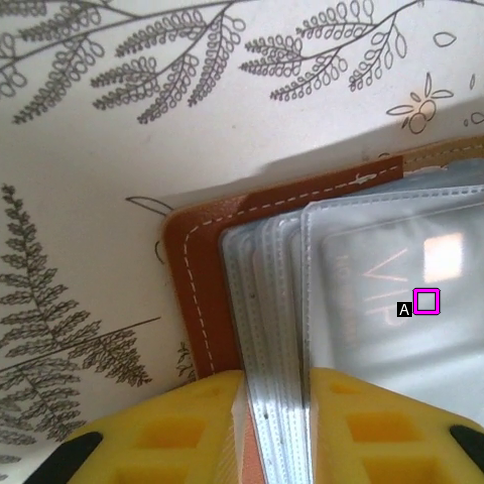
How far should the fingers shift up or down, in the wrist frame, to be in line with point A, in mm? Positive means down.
-16
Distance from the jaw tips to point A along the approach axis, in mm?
12
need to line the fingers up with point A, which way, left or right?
right
